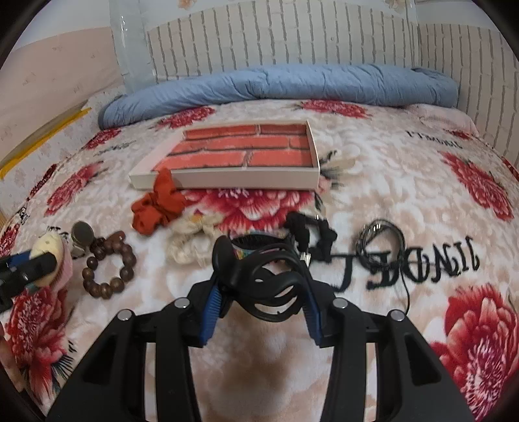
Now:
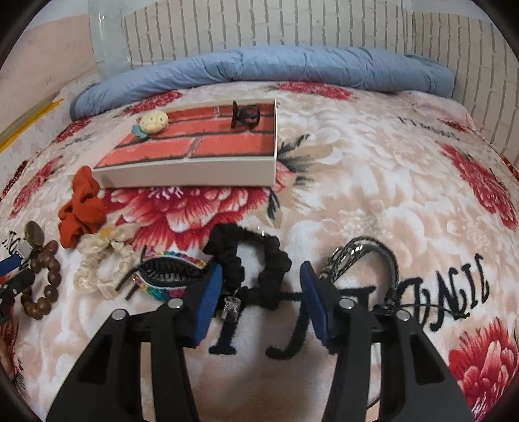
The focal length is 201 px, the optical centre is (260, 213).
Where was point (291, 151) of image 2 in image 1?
[325, 164]
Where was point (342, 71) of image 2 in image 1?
[357, 89]
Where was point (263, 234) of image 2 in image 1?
[317, 218]
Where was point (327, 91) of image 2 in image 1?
[345, 109]
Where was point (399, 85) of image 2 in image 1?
[408, 100]
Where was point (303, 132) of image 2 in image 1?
[331, 148]
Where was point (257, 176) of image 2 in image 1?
[305, 182]
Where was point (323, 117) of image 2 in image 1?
[345, 135]
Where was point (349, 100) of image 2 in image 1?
[364, 117]
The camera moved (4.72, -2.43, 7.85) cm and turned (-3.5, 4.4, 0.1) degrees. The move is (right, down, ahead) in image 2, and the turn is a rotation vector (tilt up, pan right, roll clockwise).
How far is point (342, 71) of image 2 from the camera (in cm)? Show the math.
In image 1: (357, 89)
Lens distortion: too large to triangulate
Estimated depth ≈ 56.5 cm
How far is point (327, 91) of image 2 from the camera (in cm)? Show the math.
In image 1: (345, 109)
Lens distortion: too large to triangulate
Estimated depth ≈ 51.8 cm
